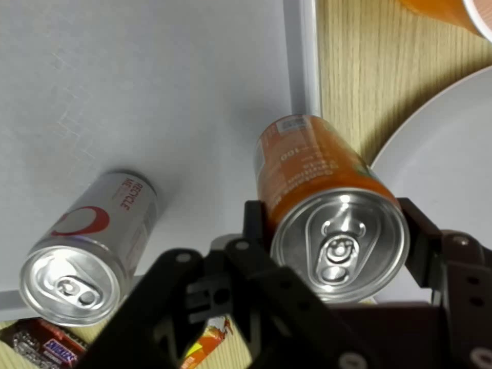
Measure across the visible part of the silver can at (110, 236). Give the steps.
True size ~ 11.0 cm
Opposite edges: (40, 314), (154, 190)
Size in pixels = sqrt((154 - 40)**2 + (314 - 190)**2) = 168 px
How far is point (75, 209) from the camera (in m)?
0.232
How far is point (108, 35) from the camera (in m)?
0.251
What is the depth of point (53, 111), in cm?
27.0
